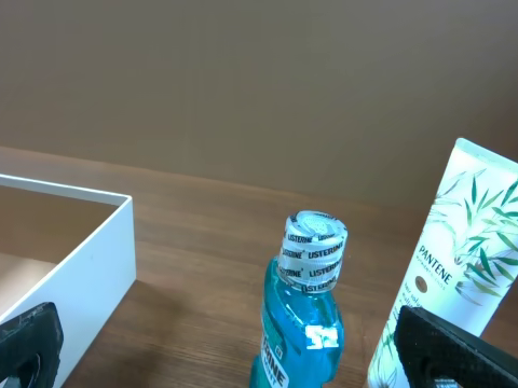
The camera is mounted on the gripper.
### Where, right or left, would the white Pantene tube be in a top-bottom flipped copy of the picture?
right

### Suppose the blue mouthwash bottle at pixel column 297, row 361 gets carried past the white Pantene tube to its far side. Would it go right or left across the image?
right

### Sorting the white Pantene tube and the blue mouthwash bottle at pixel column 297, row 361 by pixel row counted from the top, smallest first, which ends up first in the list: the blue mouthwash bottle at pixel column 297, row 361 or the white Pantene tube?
the white Pantene tube

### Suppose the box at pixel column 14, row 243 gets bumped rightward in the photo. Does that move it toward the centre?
yes

